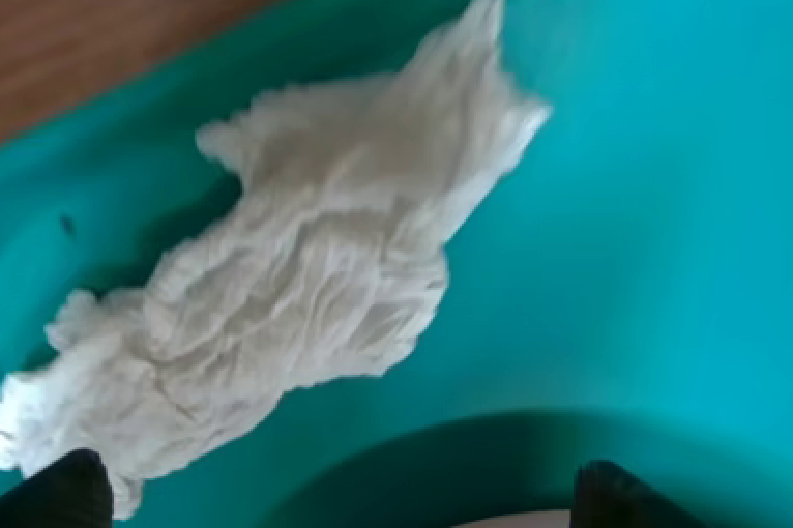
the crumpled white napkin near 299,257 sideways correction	Left 0.8 cm
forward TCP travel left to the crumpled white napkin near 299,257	5.0 cm
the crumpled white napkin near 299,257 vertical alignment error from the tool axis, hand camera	Up 1.1 cm
